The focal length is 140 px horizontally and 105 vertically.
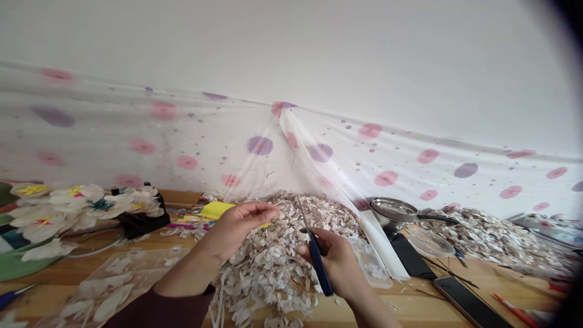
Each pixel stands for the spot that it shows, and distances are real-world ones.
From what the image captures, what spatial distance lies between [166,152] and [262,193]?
0.405 meters

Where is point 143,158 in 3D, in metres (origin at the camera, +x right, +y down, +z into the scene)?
(-0.555, -0.033, 0.529)

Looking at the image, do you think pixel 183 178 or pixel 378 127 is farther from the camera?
pixel 183 178

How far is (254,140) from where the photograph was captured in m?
0.503

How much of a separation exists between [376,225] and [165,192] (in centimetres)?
83.8

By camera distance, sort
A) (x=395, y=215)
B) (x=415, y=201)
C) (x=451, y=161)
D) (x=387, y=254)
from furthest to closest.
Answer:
(x=415, y=201) > (x=451, y=161) > (x=395, y=215) > (x=387, y=254)

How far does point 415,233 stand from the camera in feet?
1.860

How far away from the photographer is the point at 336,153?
53.7 cm

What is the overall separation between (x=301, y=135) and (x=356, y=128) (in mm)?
192

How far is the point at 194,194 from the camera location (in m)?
0.575

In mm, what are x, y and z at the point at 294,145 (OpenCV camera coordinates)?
(3, -89, 503)

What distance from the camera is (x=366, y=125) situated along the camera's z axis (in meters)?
0.487

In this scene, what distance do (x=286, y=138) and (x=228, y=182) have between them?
33.5 cm

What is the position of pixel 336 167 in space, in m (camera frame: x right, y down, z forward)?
(0.167, 0.013, 0.561)

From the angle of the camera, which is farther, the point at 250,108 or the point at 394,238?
the point at 394,238

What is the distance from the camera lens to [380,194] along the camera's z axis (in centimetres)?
62.8

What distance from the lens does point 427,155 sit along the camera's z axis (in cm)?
56.2

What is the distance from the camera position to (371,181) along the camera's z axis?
600 mm

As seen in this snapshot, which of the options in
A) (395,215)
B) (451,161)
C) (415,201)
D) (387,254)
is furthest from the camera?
(415,201)

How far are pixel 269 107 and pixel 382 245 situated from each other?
681mm

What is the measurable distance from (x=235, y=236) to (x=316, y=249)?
11.5cm

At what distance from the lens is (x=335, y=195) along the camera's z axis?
1.684 ft

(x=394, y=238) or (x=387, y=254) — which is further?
(x=394, y=238)
